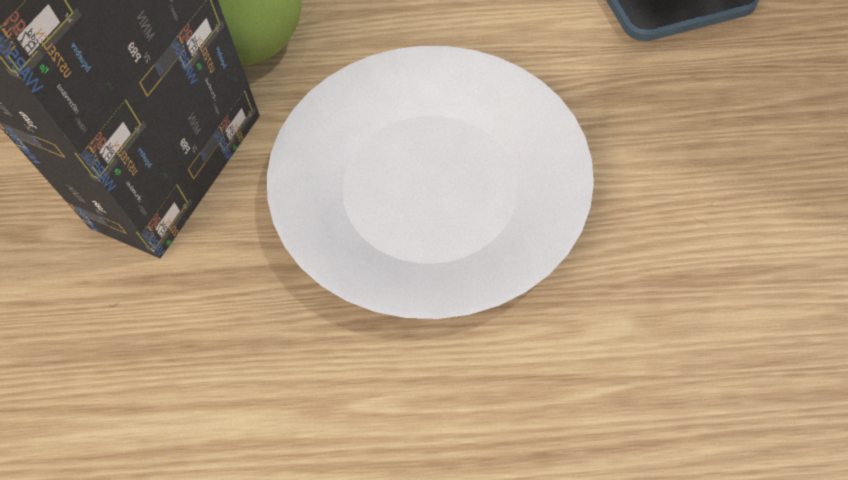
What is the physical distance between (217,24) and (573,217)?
0.174 m

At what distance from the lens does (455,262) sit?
1.052ft

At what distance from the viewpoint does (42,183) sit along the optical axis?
35.3cm

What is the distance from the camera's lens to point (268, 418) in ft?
0.966

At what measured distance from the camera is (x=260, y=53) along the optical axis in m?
0.360

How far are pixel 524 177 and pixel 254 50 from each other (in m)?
0.146

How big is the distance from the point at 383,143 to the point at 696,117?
157 millimetres

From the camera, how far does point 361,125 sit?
35.5cm

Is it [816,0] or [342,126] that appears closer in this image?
[342,126]

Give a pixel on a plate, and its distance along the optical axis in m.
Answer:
(430, 182), 0.342 m

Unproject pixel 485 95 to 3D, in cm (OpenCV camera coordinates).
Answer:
(3.0, -7.1, 35.7)

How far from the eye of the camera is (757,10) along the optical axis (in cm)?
39.4

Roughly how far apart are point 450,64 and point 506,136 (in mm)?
47

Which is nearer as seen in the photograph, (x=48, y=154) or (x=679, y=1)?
(x=48, y=154)

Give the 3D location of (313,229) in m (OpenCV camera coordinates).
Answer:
(-0.049, -0.005, 0.321)

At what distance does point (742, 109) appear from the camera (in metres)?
0.362

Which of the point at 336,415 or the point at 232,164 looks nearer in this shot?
the point at 336,415

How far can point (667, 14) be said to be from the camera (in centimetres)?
38.2
